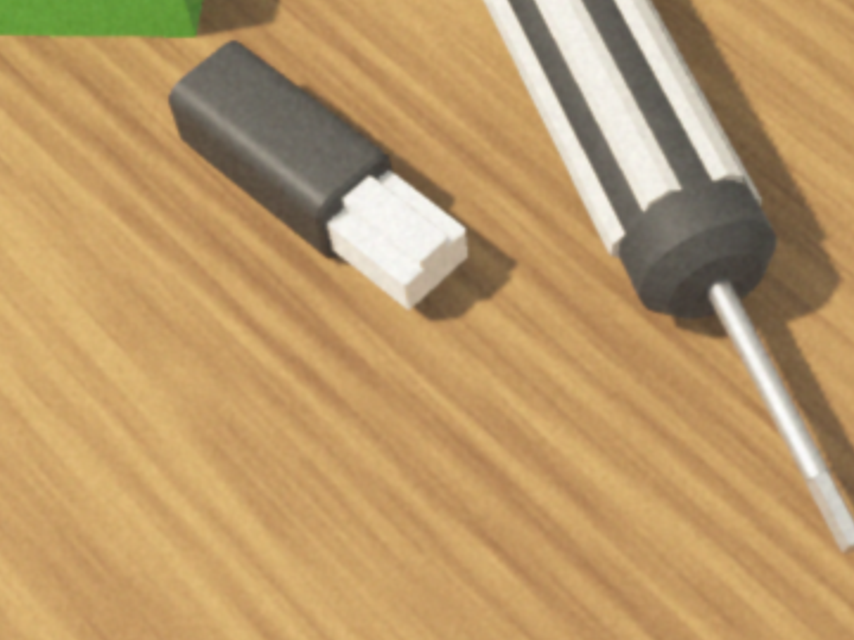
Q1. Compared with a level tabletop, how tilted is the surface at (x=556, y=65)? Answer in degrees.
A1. roughly 53 degrees

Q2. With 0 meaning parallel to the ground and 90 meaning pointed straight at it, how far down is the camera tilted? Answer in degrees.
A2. roughly 59 degrees

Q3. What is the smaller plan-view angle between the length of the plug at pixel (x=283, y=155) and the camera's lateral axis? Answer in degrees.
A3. roughly 45 degrees

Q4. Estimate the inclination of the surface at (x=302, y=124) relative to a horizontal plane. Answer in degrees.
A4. roughly 0 degrees

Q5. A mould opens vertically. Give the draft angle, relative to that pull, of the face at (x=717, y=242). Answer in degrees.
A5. roughly 44 degrees

